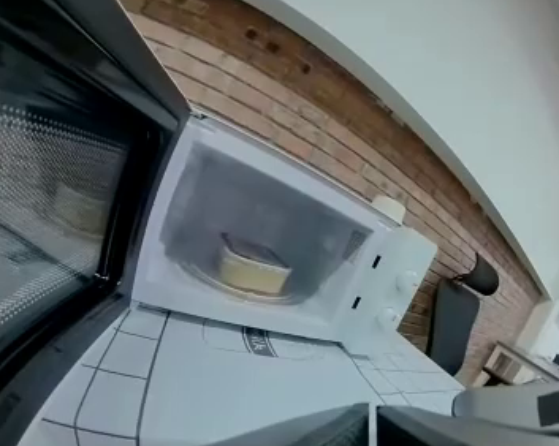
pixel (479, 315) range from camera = 1163 millimeters
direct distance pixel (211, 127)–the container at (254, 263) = 197 millimeters
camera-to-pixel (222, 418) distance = 188 millimeters
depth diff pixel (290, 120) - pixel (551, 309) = -519 millimeters
